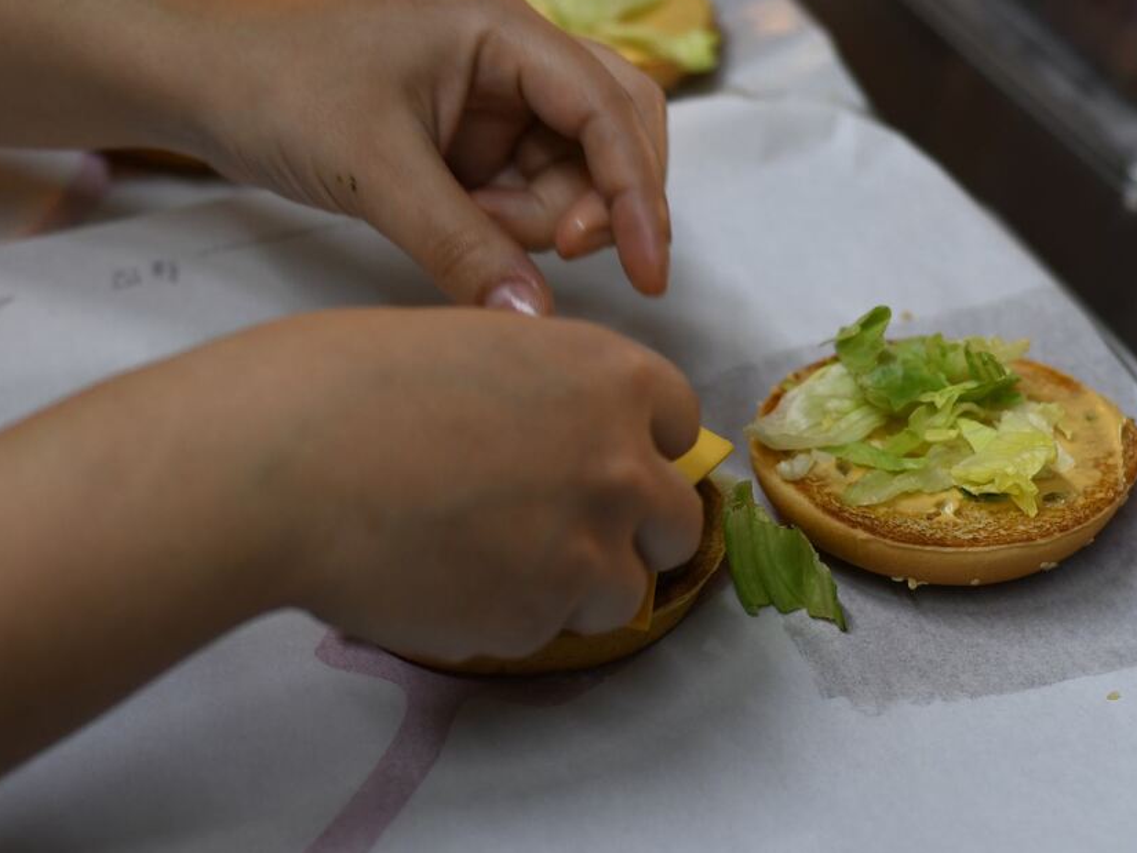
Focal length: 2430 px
> Checking: how far is the yellow cheese slice at 693,474 from my camera right now?
1) 10 cm
2) 19 cm
3) 63 cm
4) 34 cm
3) 63 cm
> distance from the spot at pixel 990,102 to the yellow cheese slice at 693,474?
1) 91 cm
2) 32 cm
3) 54 cm
2) 32 cm
> Of the spot at pixel 844,659 and the spot at pixel 990,102, which one is farther from the camera?
1) the spot at pixel 990,102
2) the spot at pixel 844,659
1) the spot at pixel 990,102
> From where this photo was taken, how far away is the toasted burger bun at 964,520?
1) 305 cm
2) 63 cm
3) 139 cm
4) 669 cm
2) 63 cm
